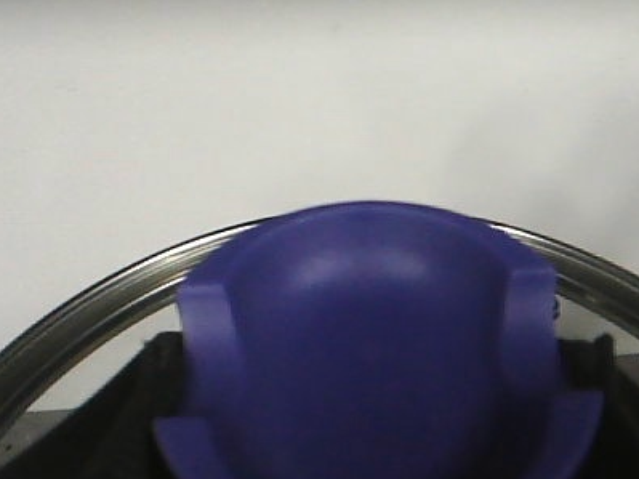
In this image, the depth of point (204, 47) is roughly 37.7 cm.
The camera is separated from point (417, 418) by 11.6 cm.
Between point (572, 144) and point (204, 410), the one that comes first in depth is point (204, 410).
